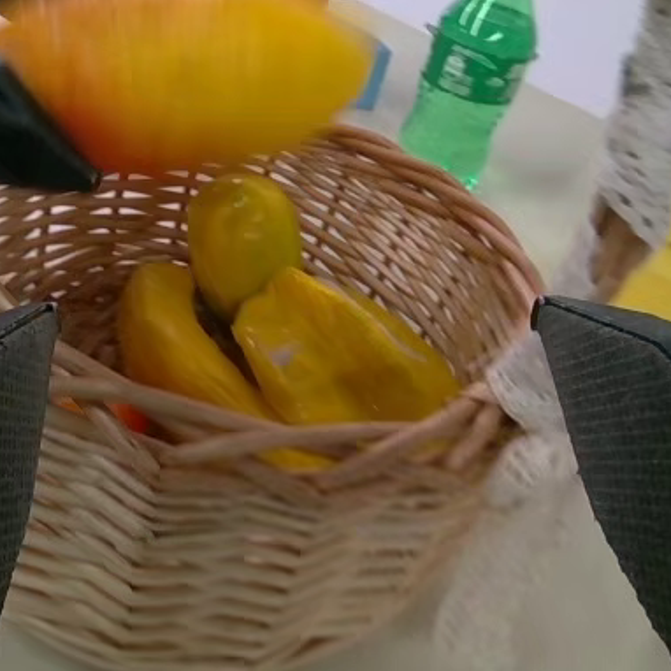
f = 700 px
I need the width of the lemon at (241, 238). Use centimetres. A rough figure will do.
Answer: Roughly 5 cm.
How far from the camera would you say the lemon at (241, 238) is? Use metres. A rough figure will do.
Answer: Roughly 0.27 m from the viewpoint.
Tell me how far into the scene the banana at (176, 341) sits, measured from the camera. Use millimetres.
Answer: 252 mm from the camera.
